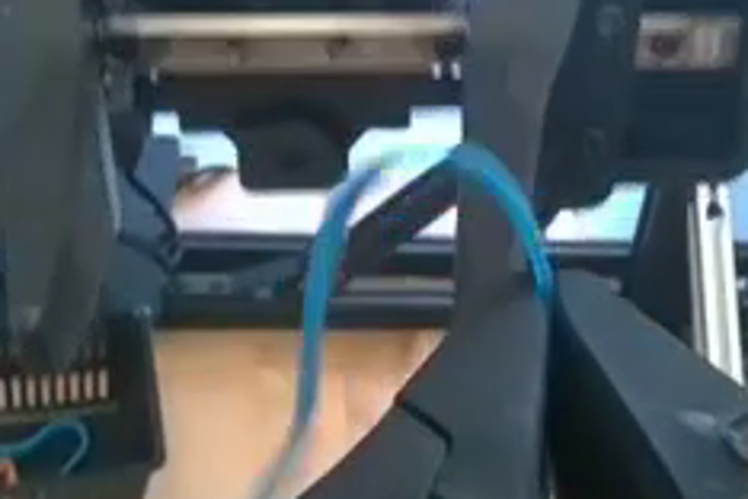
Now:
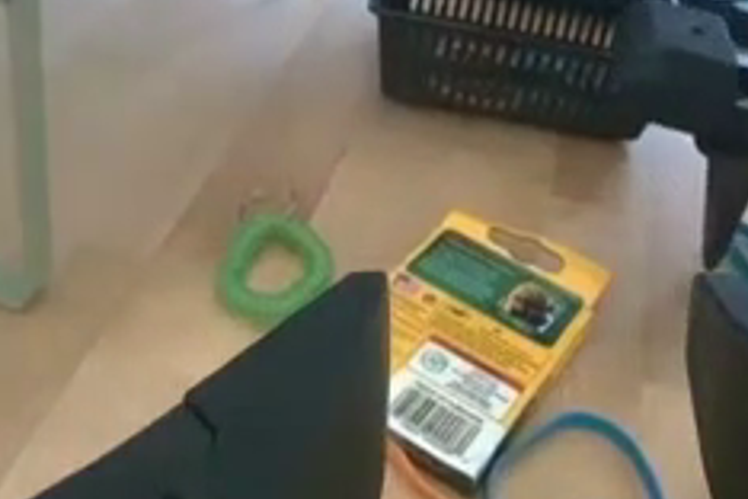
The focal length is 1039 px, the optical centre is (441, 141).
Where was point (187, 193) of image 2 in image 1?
out of view
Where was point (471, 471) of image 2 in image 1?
out of view
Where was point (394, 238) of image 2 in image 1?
out of view
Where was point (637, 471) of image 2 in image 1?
out of view
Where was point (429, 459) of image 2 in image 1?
out of view
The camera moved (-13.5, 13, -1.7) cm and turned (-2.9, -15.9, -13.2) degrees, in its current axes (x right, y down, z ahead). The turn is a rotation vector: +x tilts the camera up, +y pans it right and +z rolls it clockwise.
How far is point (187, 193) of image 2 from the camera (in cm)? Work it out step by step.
In image 1: out of view, so can't triangulate
Depth ≈ 42.1 cm
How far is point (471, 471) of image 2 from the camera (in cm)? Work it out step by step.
In image 1: out of view, so can't triangulate
Depth ≈ 32.2 cm
